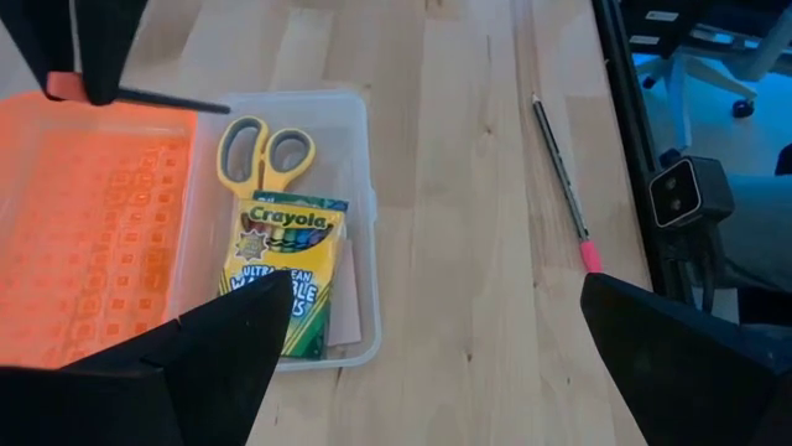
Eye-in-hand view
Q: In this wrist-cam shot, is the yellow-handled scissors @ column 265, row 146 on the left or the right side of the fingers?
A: left
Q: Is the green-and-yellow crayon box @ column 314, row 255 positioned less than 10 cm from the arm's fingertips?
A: no
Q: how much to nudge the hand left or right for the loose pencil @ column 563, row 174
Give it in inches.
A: right: 5.2 in
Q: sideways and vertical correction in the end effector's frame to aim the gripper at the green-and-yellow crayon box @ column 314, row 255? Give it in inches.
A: left: 2.6 in and down: 2.0 in
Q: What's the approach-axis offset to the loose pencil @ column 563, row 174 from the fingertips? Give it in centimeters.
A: ~24.5 cm
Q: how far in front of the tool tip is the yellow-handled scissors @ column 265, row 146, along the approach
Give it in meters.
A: ~0.239 m
